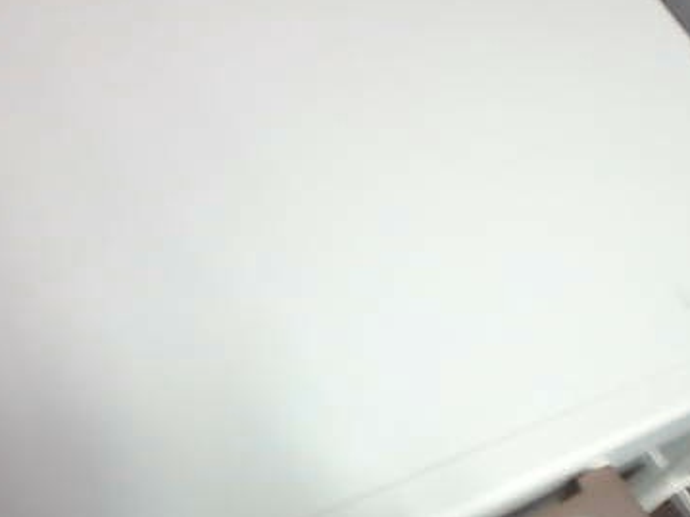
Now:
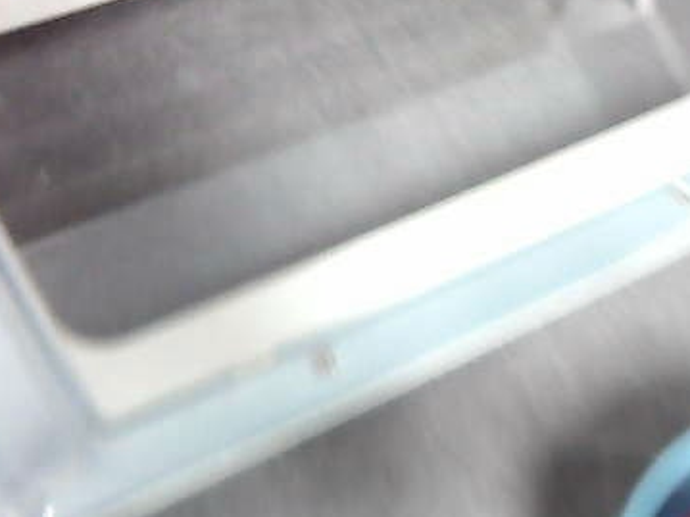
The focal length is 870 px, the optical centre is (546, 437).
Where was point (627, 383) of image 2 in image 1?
out of view
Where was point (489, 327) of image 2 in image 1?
out of view
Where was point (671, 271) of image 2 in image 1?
out of view
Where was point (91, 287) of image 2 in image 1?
out of view
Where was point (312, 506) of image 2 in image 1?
out of view
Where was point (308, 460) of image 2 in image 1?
out of view
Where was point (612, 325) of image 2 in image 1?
out of view
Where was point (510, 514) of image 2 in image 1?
out of view
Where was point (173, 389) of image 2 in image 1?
out of view
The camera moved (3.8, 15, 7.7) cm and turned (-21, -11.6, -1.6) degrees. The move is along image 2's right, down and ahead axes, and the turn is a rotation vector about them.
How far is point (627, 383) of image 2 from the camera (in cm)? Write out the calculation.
Same point in image 1: out of view, so can't triangulate
Depth by eye: about 30.0 cm
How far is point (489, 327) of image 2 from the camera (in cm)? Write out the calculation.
Same point in image 1: out of view, so can't triangulate
Depth by eye: about 24.4 cm
